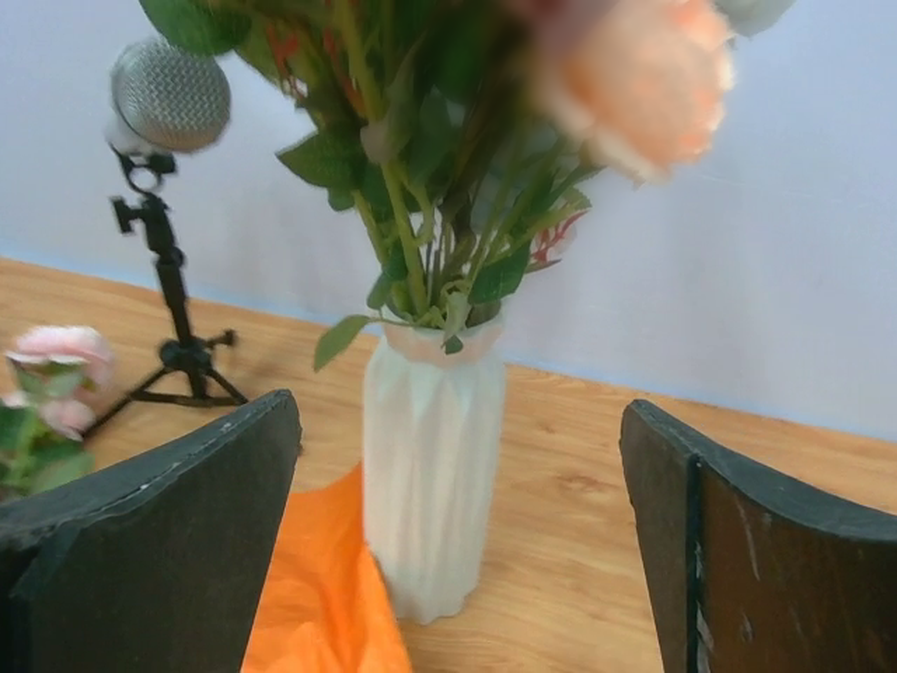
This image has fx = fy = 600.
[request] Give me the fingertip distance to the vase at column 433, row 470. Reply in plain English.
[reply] Straight-line range from the fingertips to the vase at column 433, row 470: 18.1 centimeters.
